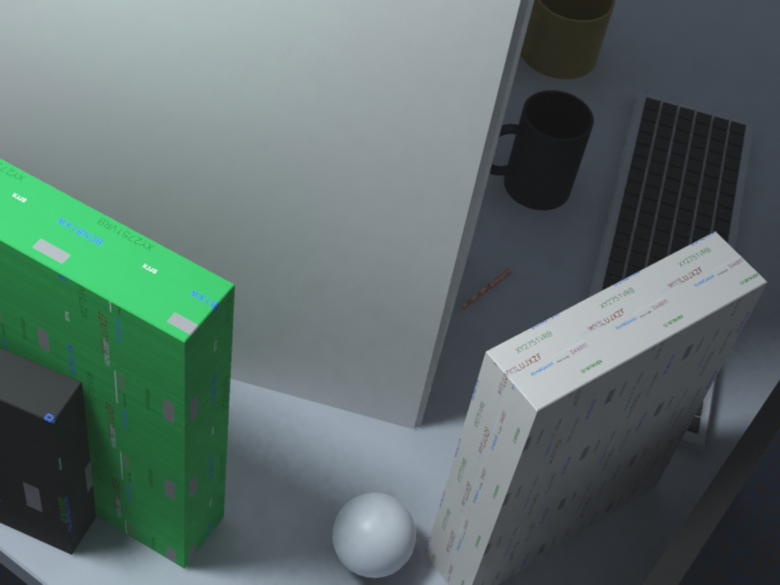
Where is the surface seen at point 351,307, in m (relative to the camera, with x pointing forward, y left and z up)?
(1.061, 0.031, -0.012)

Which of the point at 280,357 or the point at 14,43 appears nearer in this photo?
the point at 14,43

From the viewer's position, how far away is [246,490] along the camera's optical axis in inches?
43.80

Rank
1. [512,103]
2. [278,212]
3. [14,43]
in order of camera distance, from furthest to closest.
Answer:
[512,103], [278,212], [14,43]

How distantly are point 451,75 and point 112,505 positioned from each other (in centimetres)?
44.5

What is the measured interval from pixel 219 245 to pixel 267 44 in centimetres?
21.7

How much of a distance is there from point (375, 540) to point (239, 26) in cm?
40.8

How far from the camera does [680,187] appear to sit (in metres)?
1.376

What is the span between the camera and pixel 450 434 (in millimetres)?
1171

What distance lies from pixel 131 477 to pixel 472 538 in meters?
0.260

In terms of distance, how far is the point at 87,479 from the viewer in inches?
40.21

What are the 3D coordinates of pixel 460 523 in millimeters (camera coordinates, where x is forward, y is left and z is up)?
(1014, -54, -176)

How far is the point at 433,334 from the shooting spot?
1.062 m

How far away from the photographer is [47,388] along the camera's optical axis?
3.026ft

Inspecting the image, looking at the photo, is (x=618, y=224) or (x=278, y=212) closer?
(x=278, y=212)

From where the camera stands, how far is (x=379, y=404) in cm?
115.3

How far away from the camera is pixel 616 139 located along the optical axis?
1.429 metres
